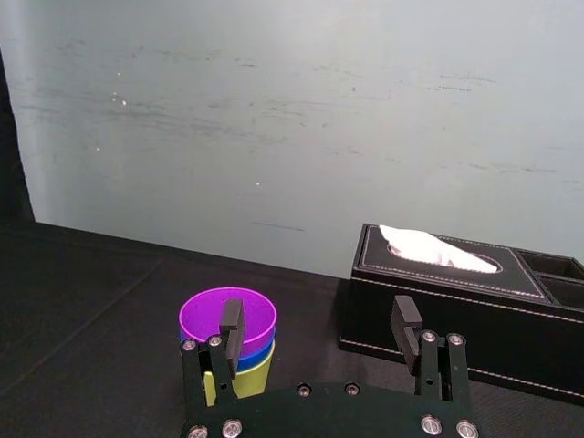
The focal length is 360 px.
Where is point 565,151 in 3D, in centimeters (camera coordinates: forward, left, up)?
(59.9, -45.4, 12.4)

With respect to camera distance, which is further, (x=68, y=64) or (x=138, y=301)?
(x=68, y=64)

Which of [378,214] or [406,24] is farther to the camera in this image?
[378,214]

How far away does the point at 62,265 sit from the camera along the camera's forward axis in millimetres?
477

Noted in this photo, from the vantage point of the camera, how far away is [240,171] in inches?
30.08

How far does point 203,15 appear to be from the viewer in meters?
0.672

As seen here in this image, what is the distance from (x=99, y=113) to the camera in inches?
31.68

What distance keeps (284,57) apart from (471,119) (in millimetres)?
353

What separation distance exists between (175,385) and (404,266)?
23.3 cm

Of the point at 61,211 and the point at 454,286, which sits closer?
the point at 454,286

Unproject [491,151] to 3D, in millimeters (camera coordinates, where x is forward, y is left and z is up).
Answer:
(628, -344, 130)

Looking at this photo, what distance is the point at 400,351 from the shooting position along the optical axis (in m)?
0.351

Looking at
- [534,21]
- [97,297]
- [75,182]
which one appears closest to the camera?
[97,297]

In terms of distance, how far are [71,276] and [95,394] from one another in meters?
0.216

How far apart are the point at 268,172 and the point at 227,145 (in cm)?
10.3

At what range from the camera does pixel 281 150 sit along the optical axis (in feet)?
2.379

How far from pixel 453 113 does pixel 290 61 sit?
30.7 cm

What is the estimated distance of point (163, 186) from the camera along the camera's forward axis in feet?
2.715

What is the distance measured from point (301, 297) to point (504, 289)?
226 mm

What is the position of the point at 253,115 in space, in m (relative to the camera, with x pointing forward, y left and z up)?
(0.716, 0.085, 0.218)

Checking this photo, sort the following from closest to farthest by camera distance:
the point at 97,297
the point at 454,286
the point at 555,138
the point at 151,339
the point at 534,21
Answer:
the point at 454,286
the point at 151,339
the point at 97,297
the point at 534,21
the point at 555,138

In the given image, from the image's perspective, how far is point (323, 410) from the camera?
4.53 inches

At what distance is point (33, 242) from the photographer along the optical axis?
53.1 centimetres
